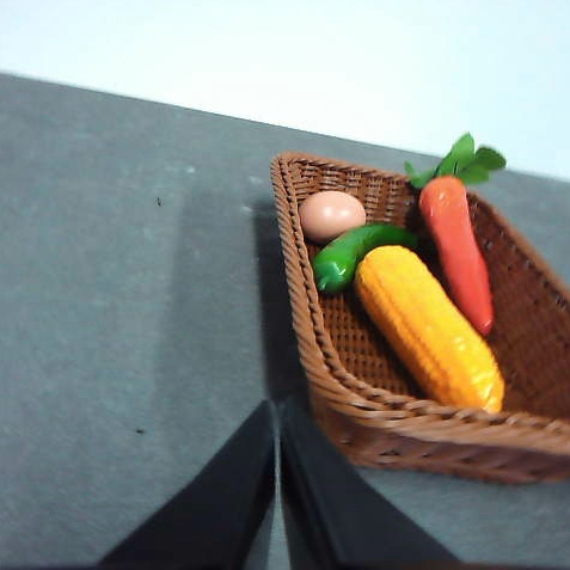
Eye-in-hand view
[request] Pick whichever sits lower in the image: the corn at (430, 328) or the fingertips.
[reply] the fingertips
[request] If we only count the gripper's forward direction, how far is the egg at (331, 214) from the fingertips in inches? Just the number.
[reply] 12.0
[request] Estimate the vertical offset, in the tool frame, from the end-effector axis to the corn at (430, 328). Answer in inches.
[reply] 2.3 down
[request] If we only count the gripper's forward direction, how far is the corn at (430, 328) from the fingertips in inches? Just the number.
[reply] 6.6
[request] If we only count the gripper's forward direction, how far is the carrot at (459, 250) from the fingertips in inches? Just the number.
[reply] 11.4
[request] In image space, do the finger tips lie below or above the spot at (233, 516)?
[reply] above
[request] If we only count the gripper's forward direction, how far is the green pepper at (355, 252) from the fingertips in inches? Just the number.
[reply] 10.2
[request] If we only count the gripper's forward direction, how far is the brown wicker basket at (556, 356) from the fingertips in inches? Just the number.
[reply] 7.6
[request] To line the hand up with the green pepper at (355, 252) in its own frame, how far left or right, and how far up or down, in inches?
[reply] 2.1 right; 1.6 down
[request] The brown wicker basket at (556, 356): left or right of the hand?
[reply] right
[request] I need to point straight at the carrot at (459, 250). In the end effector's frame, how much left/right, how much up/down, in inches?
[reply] 5.4 right; 1.9 down
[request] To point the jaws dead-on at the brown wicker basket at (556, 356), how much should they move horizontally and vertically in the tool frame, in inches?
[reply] 6.7 right; 3.5 down
